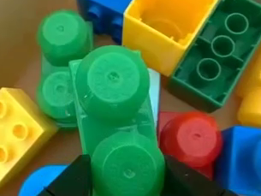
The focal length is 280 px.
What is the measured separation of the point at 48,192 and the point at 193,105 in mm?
115

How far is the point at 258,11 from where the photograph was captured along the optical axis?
0.164m

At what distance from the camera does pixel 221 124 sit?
6.59 inches

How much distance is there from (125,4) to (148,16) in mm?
16

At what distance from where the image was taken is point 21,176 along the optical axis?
15.4 cm

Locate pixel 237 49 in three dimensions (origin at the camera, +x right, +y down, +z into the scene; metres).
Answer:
(0.058, -0.027, 0.163)

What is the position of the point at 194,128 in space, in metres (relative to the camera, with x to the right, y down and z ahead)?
(0.029, 0.015, 0.133)

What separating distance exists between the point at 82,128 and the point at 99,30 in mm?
80

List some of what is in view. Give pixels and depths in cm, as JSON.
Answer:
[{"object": "end stud", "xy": [126, 173], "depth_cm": 9.0}, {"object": "green two-stud block", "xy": [116, 110], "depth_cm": 9.9}]

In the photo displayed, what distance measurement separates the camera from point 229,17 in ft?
0.538

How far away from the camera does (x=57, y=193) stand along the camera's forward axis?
0.223 ft

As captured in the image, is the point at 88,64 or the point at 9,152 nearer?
the point at 88,64

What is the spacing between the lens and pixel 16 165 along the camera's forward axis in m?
0.132

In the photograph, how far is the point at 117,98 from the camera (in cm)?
9.8

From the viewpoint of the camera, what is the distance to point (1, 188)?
5.89 inches

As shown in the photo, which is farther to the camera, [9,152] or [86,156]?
[9,152]

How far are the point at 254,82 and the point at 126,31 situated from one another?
72 millimetres

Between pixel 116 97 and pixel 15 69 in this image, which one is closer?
pixel 116 97
